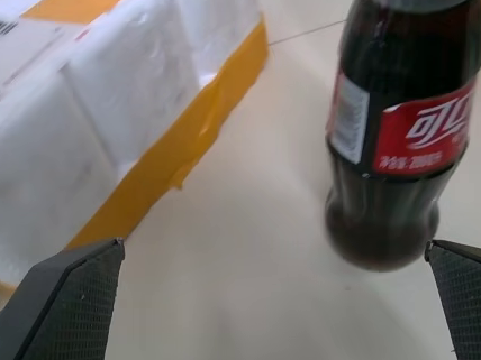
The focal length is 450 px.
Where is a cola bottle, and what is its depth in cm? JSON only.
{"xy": [413, 36], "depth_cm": 13.7}
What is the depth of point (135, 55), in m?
0.226
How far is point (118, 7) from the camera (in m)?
0.221
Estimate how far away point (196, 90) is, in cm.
27.2
